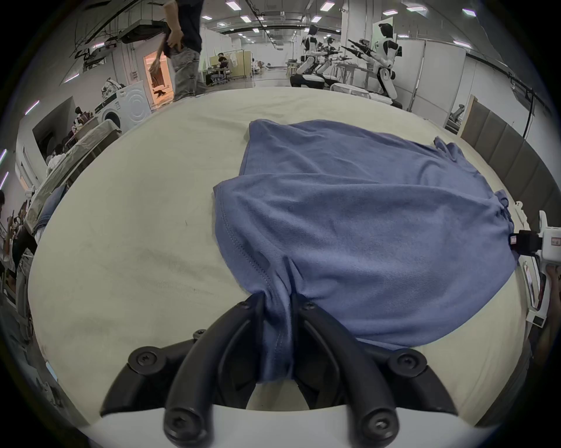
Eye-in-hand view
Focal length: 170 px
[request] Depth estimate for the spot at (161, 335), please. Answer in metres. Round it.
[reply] ~0.08 m.
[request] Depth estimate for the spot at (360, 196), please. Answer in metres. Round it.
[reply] ~0.17 m.
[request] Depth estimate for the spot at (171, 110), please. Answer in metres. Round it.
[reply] ~0.48 m.
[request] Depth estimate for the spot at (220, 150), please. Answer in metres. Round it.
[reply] ~0.21 m.
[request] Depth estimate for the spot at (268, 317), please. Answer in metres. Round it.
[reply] ~0.12 m.
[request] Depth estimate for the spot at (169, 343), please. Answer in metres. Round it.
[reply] ~0.08 m.
